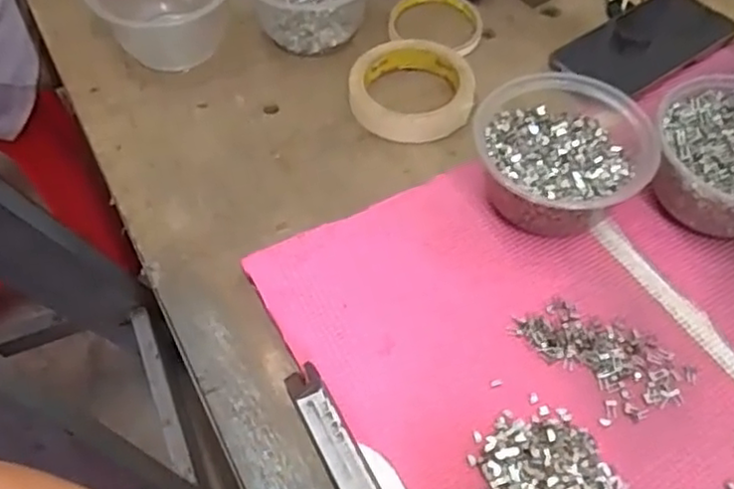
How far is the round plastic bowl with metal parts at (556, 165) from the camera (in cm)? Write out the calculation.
Endpoints: (474, 146), (660, 146)
True size ~ 12.7 cm
Apparent size = 660 - 474 = 186 px
Focal length ~ 680 px
Distance from the camera = focal length * true size / apparent size = 680 * 12.7 / 186 = 46.4 cm
